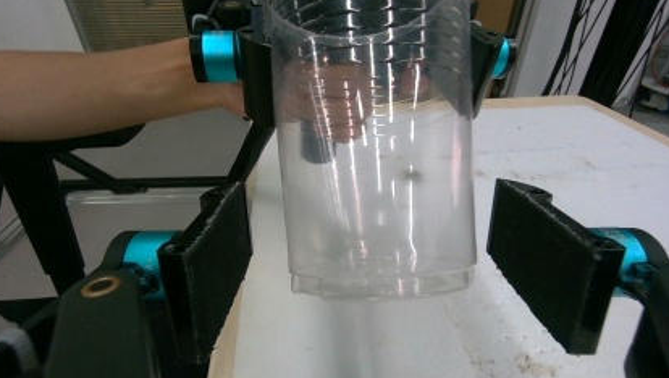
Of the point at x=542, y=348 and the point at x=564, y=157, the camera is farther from the point at x=564, y=157.
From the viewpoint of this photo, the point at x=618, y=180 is 37cm away.
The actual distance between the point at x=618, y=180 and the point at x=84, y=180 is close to 186cm.
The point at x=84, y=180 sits 156cm from the camera.
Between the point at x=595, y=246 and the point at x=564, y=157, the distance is 41cm.
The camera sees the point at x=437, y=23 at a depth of 10cm.
